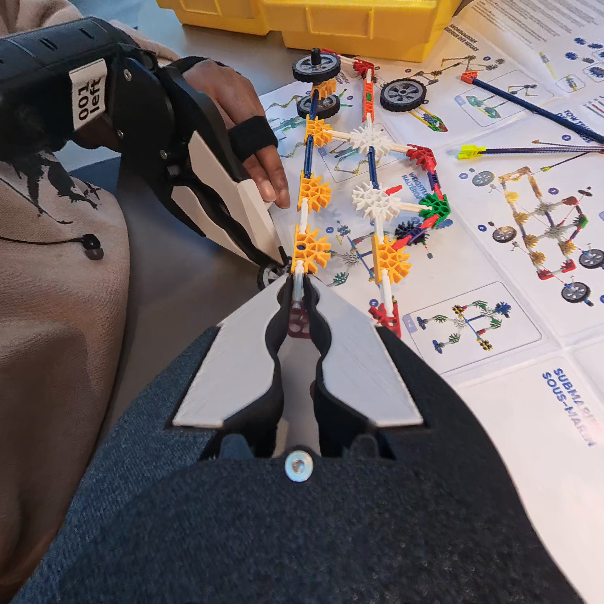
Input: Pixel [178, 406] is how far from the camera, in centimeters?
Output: approximately 7 cm
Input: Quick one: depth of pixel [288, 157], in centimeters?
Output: approximately 27 cm
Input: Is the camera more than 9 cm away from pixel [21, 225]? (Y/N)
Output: Y
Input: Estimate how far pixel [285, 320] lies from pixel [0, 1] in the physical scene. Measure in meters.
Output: approximately 0.36 m
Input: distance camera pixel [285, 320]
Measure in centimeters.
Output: approximately 11 cm
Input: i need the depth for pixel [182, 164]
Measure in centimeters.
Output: approximately 19 cm
